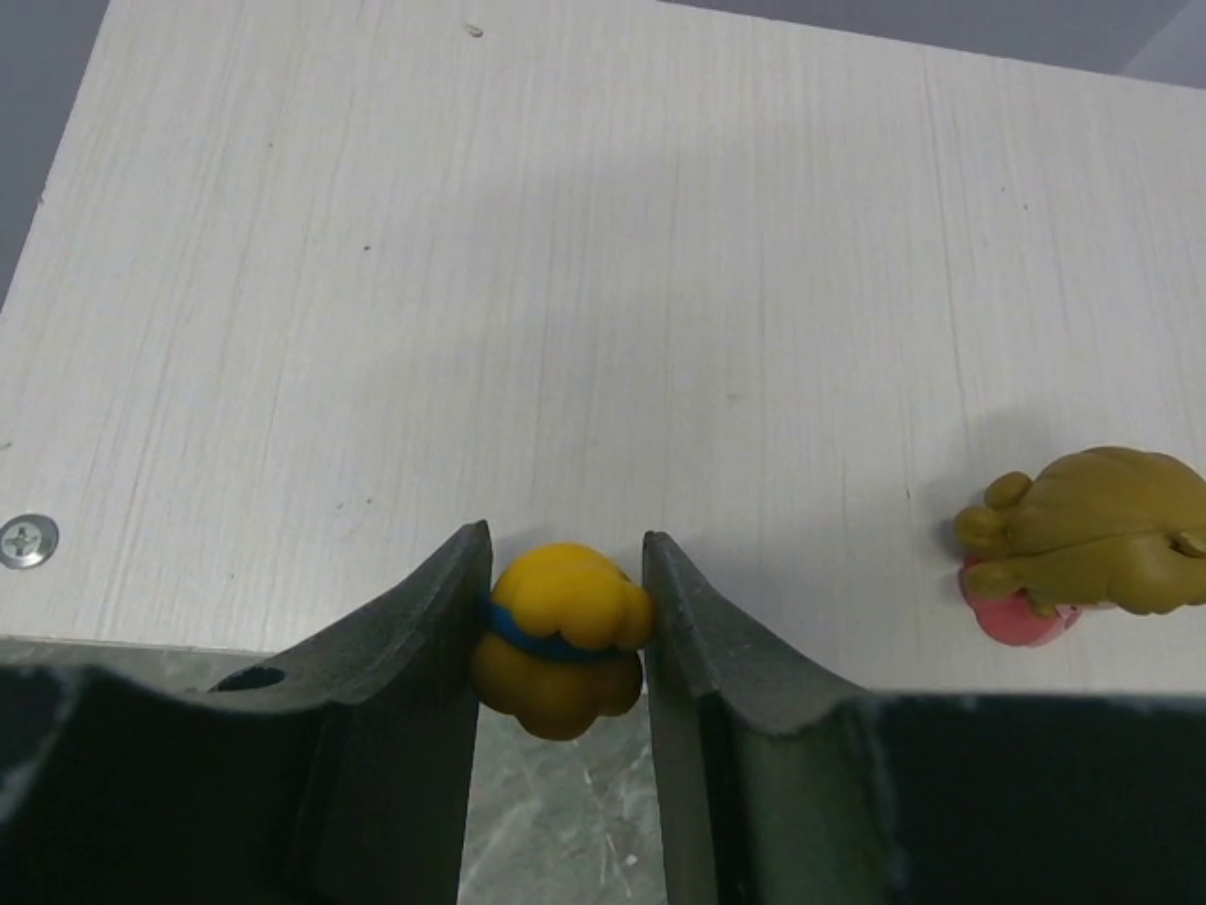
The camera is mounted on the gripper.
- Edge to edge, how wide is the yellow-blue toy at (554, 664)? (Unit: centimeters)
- 2.7 centimeters
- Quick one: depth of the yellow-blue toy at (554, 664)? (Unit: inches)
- 4.8 inches
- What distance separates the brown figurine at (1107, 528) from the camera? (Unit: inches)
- 5.5 inches
